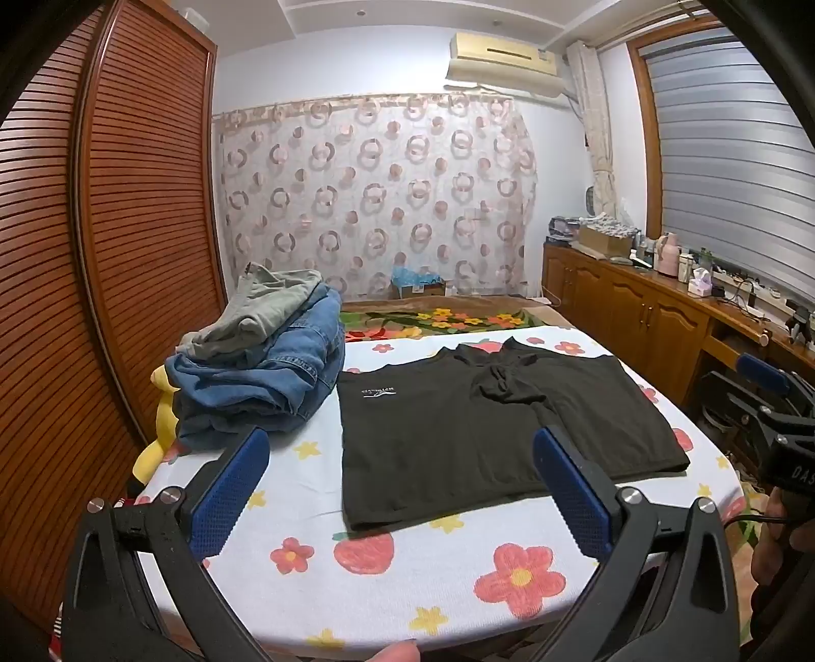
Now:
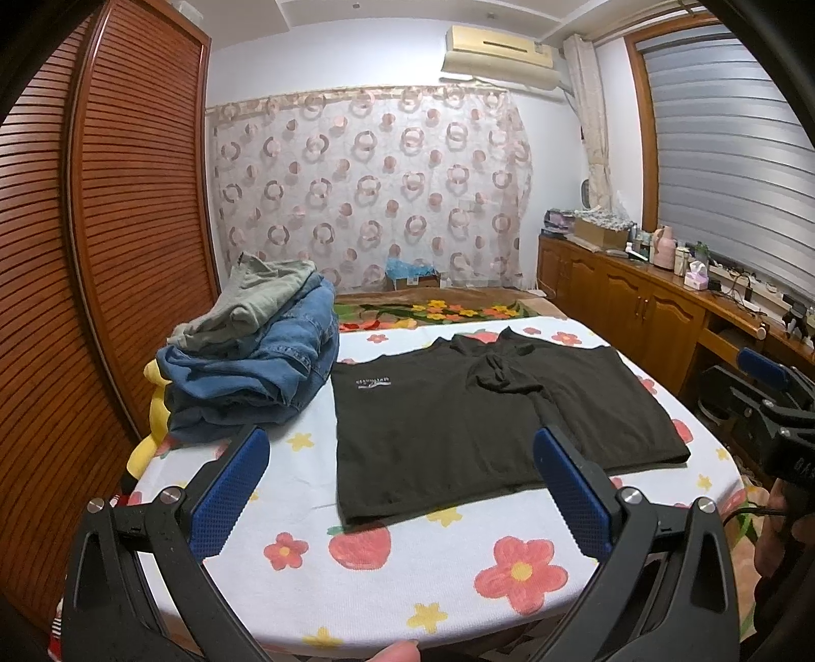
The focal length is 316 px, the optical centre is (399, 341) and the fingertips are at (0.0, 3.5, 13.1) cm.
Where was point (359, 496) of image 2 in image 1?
[365, 503]
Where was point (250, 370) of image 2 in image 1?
[258, 379]
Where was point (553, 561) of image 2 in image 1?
[552, 568]
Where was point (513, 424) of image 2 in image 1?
[516, 434]
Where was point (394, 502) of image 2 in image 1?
[399, 509]
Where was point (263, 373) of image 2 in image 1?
[270, 382]
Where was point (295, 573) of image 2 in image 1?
[300, 577]
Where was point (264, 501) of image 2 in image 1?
[270, 507]
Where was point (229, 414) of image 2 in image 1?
[237, 422]
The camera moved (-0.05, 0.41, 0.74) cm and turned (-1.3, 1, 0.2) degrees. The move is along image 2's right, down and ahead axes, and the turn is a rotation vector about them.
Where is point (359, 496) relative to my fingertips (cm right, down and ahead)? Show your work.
Same point in image 1: (365, 503)
Lens distortion: too large to triangulate
Depth by eye: about 23.7 cm
Right of the camera: about -3.3 cm
Down from the camera: about 12.8 cm
Offset = (right, down, depth) - fingertips = (-3.3, 12.8, 23.7) - (0.0, 3.5, 13.1) = (-3.3, 9.3, 10.6) cm
Between the fingers? no
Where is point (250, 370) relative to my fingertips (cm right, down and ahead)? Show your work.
Same point in image 1: (258, 379)
Lens distortion: small
Corrected for the turn = (258, 379) rotated by (1.3, -1, -0.2) degrees = (252, 373)
Disparity in y = 373 - 370 = 3 px, too small to triangulate
Depth by eye: about 28.7 cm
Right of the camera: about -14.7 cm
Down from the camera: about 2.8 cm
Offset = (right, down, depth) - fingertips = (-14.7, 2.8, 28.7) - (0.0, 3.5, 13.1) = (-14.7, -0.7, 15.6) cm
Between the fingers? no
